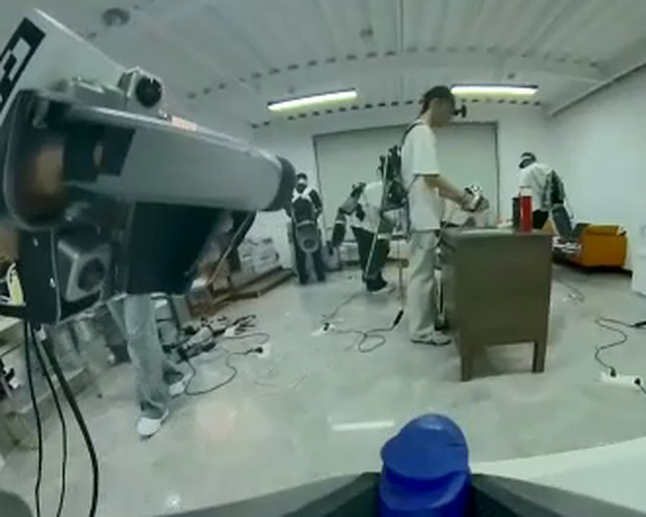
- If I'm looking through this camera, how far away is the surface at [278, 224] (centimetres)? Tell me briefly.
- The depth of the surface at [278, 224] is 619.8 cm.
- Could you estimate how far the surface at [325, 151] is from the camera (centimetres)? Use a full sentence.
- The surface at [325, 151] has a depth from the camera of 572.1 cm.
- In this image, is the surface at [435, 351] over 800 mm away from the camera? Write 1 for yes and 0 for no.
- 1
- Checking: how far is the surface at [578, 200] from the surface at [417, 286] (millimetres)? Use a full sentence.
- A straight line from the surface at [578, 200] to the surface at [417, 286] would be 4528 mm long.
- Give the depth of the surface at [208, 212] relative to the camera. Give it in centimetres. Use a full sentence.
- The surface at [208, 212] lies at roughly 16.5 cm from the camera.
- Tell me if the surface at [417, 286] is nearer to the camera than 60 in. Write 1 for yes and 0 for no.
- 0
